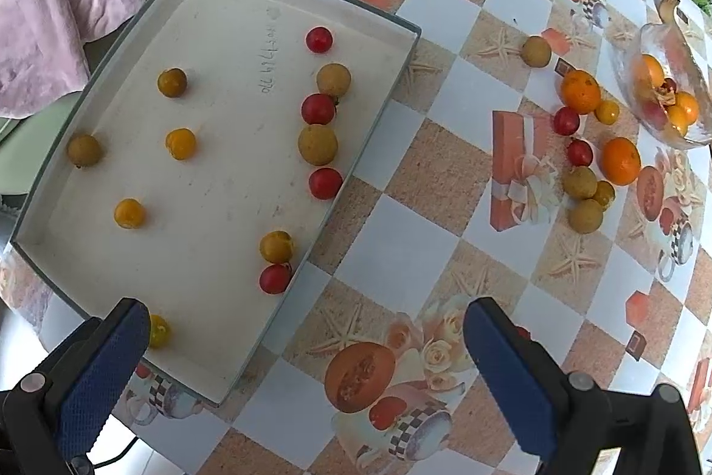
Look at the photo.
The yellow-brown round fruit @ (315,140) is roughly 25 mm across.
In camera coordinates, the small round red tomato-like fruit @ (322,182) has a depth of 237 mm.
